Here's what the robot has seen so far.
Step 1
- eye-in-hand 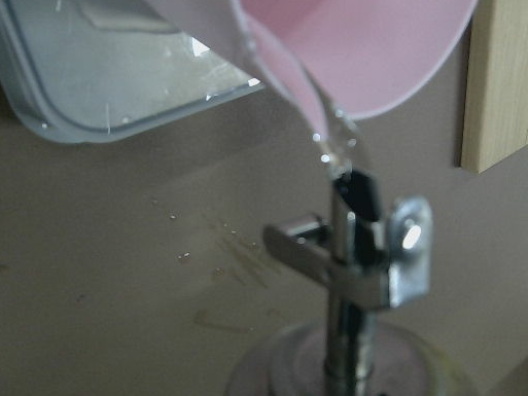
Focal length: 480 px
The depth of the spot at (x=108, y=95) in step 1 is 16.5 cm.
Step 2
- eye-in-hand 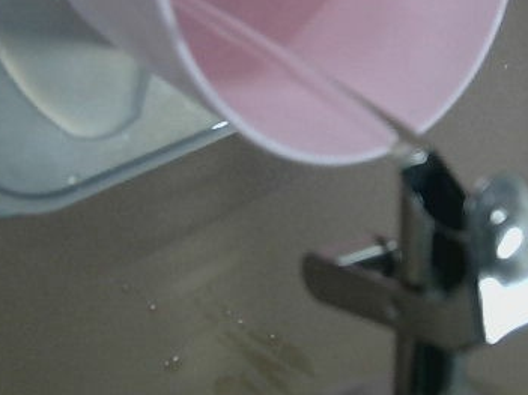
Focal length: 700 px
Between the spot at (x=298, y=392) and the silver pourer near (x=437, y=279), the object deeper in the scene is the spot at (x=298, y=392).
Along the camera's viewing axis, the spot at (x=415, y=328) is 12.8 cm out.
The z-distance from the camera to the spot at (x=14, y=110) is 17.6 cm.
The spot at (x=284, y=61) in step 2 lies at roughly 16.6 cm from the camera.
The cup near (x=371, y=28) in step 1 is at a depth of 13.7 cm.
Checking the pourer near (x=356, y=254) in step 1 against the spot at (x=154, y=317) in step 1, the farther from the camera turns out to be the spot at (x=154, y=317) in step 1.
